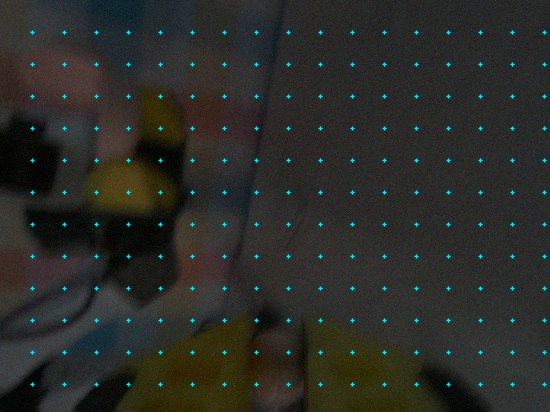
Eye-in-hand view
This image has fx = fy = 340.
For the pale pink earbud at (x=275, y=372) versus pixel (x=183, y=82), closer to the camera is the pale pink earbud at (x=275, y=372).
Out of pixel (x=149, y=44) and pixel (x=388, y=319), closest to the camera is pixel (x=388, y=319).
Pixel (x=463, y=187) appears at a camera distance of 0.295 metres.
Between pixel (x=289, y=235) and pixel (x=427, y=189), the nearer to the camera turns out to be pixel (x=427, y=189).
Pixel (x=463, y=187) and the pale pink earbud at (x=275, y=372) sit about 0.276 metres from each other.
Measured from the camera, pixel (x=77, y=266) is 0.698 metres away.
